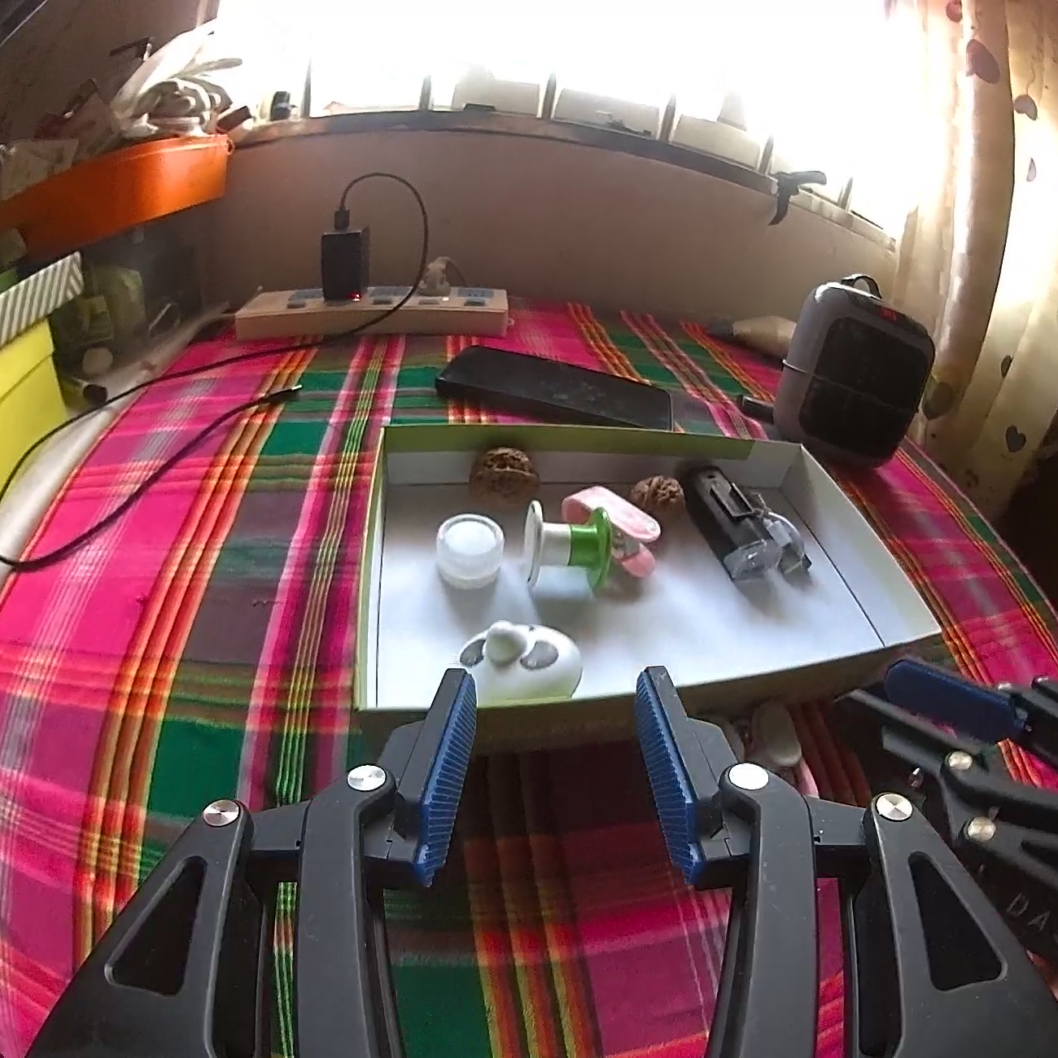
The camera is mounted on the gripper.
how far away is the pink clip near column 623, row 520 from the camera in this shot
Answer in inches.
8.3 inches

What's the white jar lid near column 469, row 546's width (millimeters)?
27 millimeters

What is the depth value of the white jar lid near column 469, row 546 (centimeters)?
19.5 centimeters

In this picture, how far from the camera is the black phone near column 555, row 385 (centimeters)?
33.0 centimeters

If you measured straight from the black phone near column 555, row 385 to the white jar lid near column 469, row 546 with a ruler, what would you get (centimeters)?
17.9 centimeters

